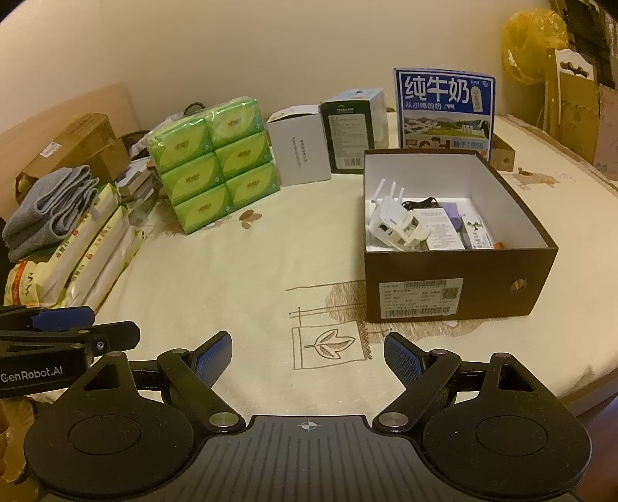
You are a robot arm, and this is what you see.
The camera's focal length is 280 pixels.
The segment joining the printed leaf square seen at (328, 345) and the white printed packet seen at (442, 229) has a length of 0.27 metres.
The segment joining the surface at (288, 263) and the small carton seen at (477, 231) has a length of 0.33 metres.
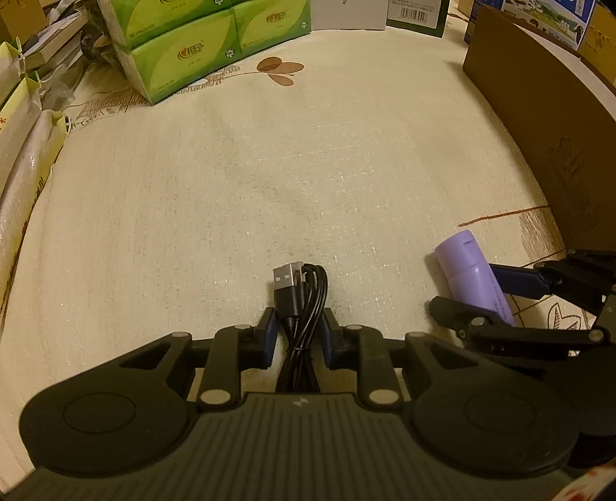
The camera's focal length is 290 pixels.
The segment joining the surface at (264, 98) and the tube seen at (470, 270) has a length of 0.25 metres.
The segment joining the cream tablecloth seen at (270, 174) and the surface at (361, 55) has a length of 0.25 metres.
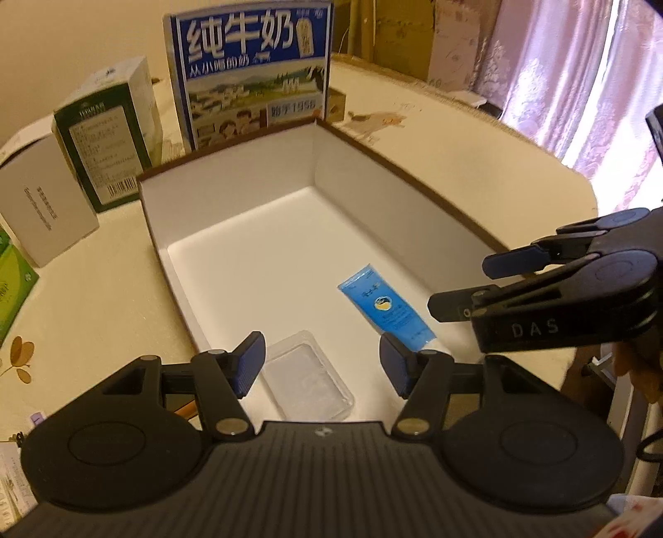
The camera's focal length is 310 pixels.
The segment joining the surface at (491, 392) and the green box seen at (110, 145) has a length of 0.50 metres.
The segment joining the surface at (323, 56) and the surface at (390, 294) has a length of 0.35 metres.
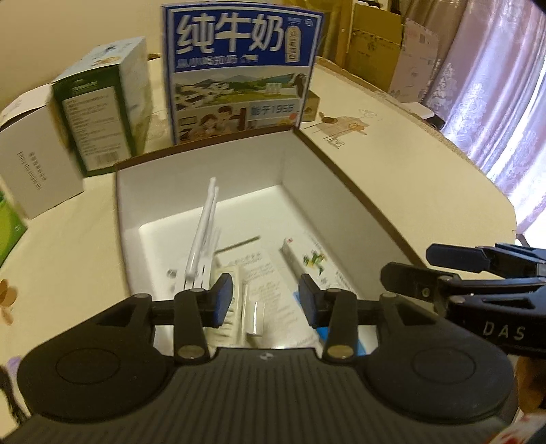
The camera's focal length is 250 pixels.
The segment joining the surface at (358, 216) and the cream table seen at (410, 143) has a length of 0.49 metres.
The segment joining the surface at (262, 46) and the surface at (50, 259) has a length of 0.44 metres.
